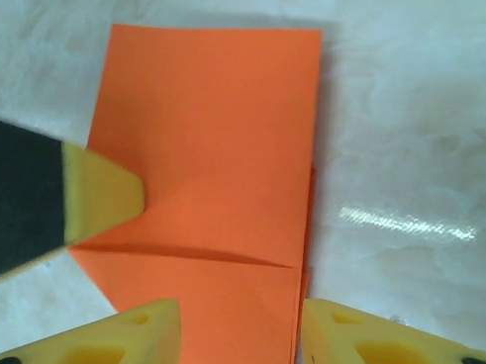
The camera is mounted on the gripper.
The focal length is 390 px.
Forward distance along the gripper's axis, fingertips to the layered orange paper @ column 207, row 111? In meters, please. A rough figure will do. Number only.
0.10
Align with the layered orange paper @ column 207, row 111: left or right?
left
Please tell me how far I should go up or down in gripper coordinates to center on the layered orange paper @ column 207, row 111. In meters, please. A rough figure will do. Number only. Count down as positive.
-0.02
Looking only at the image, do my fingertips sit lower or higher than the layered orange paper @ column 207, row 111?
lower
